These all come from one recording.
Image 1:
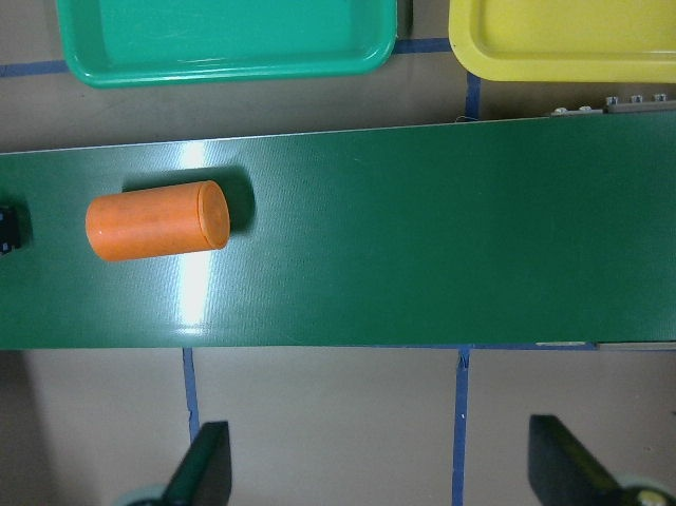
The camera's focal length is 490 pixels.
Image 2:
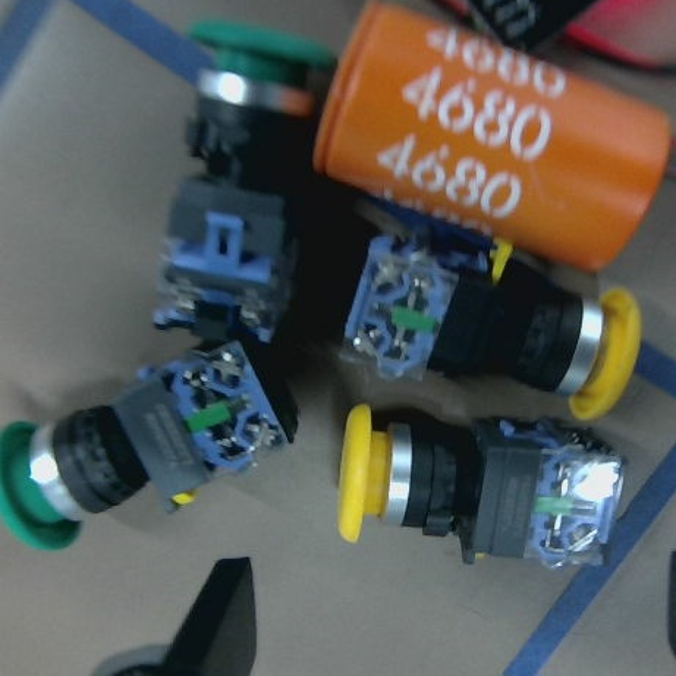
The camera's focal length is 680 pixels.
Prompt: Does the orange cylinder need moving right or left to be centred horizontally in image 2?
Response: Left.

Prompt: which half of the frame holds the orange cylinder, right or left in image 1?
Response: Left.

